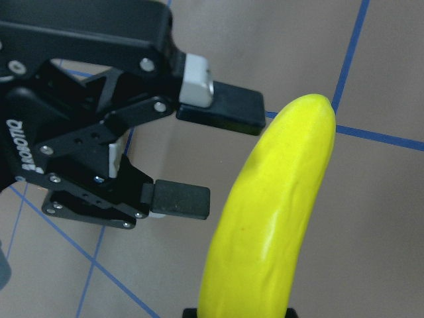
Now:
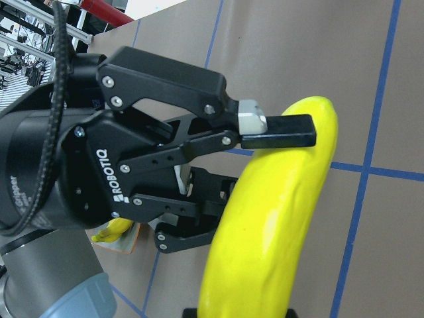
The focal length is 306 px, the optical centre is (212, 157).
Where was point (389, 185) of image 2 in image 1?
[349, 143]
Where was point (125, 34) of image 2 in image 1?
out of view
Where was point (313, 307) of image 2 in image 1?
hidden
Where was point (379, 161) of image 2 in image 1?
[342, 118]
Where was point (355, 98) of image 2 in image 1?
[326, 49]
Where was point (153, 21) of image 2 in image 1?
out of view
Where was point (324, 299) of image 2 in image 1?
hidden
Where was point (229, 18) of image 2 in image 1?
out of view
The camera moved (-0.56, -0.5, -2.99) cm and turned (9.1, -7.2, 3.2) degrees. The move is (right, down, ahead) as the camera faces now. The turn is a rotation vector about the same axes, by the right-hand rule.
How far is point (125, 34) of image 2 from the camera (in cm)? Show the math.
Match in image 1: out of view, so can't triangulate
Estimated depth ≈ 107.4 cm
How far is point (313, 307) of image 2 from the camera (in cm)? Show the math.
Match in image 1: hidden, so can't triangulate
Estimated depth ≈ 43.8 cm
